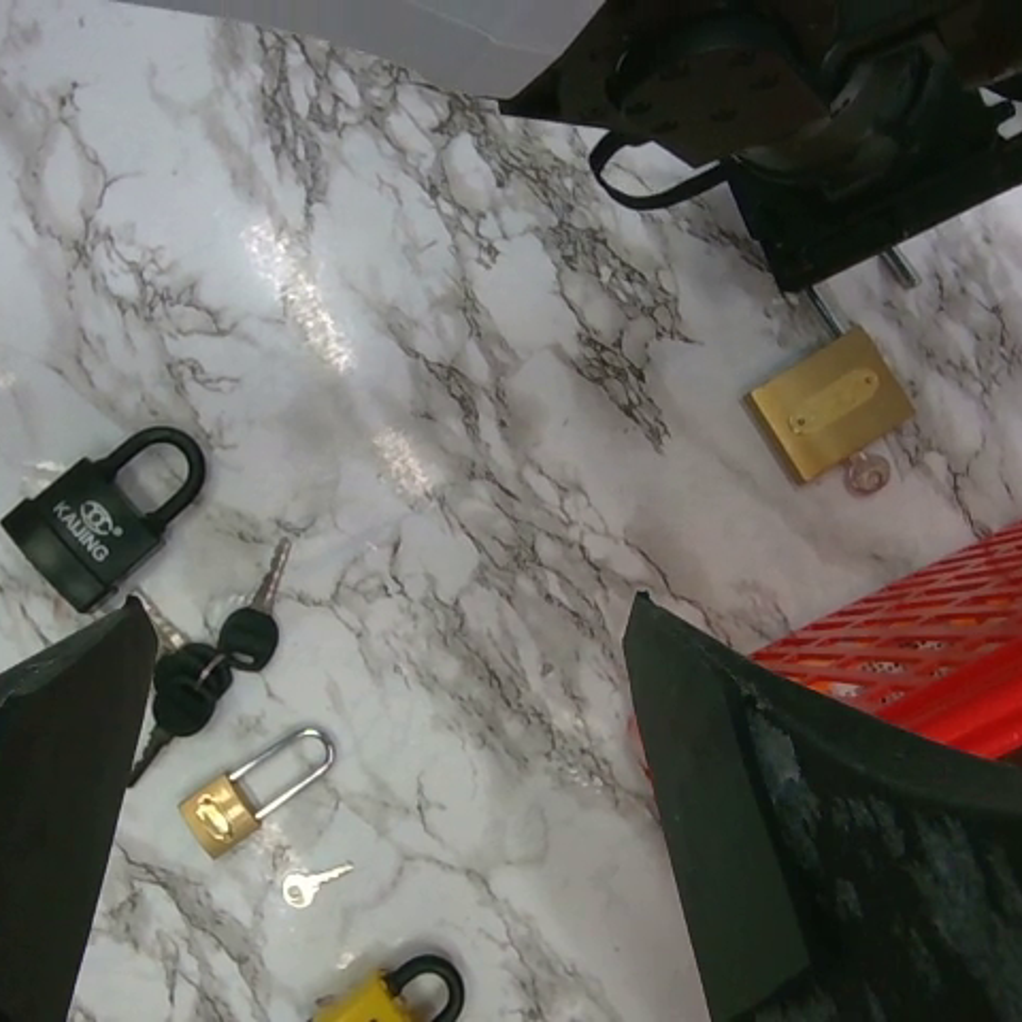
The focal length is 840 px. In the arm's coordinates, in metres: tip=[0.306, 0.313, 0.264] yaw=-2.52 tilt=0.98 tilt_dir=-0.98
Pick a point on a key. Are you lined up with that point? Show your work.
Key: at (299, 884)
Spot straight below the gripper: (387, 613)
Offset right in the picture ≈ -0.042 m
Offset up in the picture ≈ -0.125 m
Picture right, in the arm's axes = (cos(yaw), sin(yaw)) = (cos(-2.52), sin(-2.52)) = (-0.813, -0.582)
Picture up, in the arm's axes = (-sin(yaw), cos(yaw)) = (0.582, -0.813)
Move = offset right × picture right + offset up × picture up = -0.042 × (-0.813, -0.582) + (-0.125) × (0.582, -0.813) = (-0.039, 0.126) m
New position = tip + move = (0.306, 0.313) + (-0.039, 0.126) = (0.267, 0.439) m
Distance to move = √((-0.039)² + 0.126²) = 0.132 m
Lined up (within 0.02 m)? 0.132 ≥ 0.02, so no
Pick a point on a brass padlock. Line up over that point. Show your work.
Brass padlock: at (218, 814)
Spot straight below the gripper: (387, 613)
Offset right in the picture ≈ -0.077 m
Offset up in the picture ≈ -0.090 m
Picture right, in the arm's axes = (cos(yaw), sin(yaw)) = (cos(-2.52), sin(-2.52)) = (-0.813, -0.582)
Picture up, in the arm's axes = (-sin(yaw), cos(yaw)) = (0.582, -0.813)
Move = offset right × picture right + offset up × picture up = -0.077 × (-0.813, -0.582) + (-0.090) × (0.582, -0.813) = (0.010, 0.118) m
New position = tip + move = (0.306, 0.313) + (0.010, 0.118) = (0.316, 0.431) m
Distance to move = √(0.010² + 0.118²) = 0.118 m
Lined up already (within 0.02 m)? 0.118 ≥ 0.02, so no
